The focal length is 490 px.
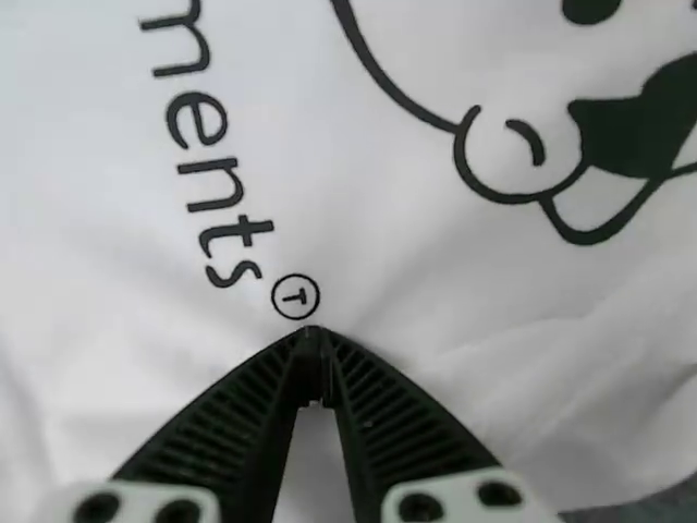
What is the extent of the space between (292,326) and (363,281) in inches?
0.83

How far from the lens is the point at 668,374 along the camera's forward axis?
0.123 metres

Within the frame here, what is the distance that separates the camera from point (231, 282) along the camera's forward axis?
0.120 m

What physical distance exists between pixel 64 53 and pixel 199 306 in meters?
0.062

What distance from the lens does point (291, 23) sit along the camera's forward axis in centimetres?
10.5

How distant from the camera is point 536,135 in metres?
0.110

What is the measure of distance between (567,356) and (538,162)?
48 mm

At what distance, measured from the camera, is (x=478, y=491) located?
7.5 cm

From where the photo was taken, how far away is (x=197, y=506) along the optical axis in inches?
2.85

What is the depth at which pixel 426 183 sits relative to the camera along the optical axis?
113 mm

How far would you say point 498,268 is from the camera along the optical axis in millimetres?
119

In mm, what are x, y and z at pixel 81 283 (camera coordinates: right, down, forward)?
(-61, 7, 118)

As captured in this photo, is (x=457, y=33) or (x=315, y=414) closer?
(x=457, y=33)

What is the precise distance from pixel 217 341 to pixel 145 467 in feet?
0.137

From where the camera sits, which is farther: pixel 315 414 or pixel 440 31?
pixel 315 414

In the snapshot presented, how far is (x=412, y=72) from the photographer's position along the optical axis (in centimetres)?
10.7

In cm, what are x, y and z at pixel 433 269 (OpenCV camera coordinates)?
(2.3, 0.3, 11.8)

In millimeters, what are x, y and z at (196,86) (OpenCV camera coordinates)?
(-31, -37, 108)

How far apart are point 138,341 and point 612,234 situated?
11.7 cm

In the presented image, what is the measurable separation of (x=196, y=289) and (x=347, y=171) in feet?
0.151
